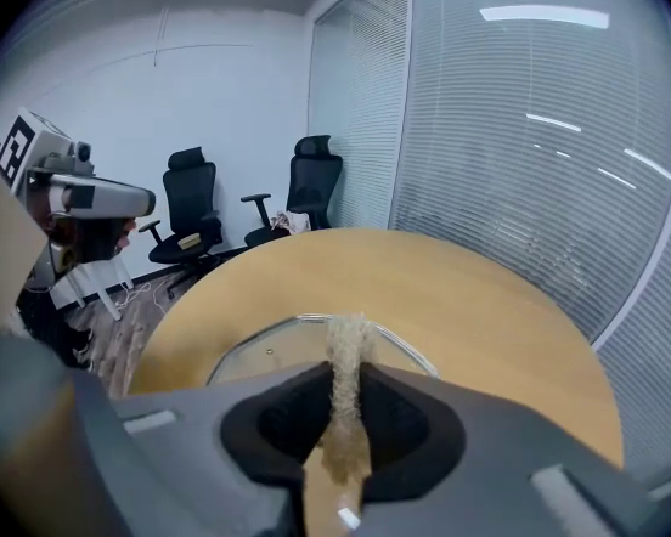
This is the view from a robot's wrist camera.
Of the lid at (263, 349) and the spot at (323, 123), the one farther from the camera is the spot at (323, 123).
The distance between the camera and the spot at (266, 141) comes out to 151 cm.
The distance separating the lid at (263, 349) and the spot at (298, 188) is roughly 148 cm.
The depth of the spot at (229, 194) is 164 cm.
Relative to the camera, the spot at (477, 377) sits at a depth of 20 cm.
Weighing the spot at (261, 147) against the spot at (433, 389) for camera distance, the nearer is the spot at (433, 389).
